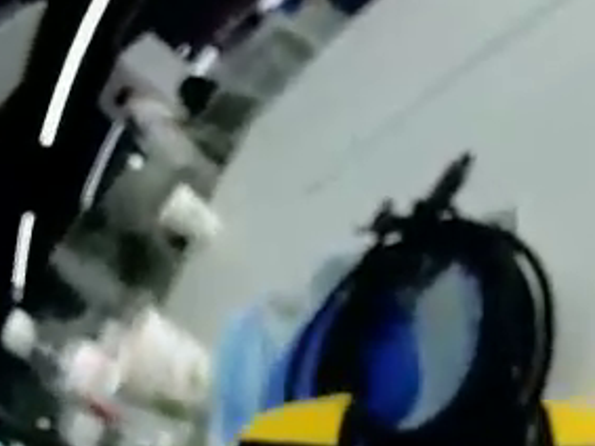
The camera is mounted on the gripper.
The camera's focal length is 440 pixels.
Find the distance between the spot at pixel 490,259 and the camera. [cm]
Somewhere near 12.6 cm.

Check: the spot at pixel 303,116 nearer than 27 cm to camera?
no

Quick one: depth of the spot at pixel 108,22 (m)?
I'd estimate 4.316 m.

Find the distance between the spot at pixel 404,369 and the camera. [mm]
Close to 160 mm.

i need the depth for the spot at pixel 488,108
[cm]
About 23.1 cm.

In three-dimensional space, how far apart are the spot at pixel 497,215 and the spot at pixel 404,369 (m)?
The distance is about 0.068 m.

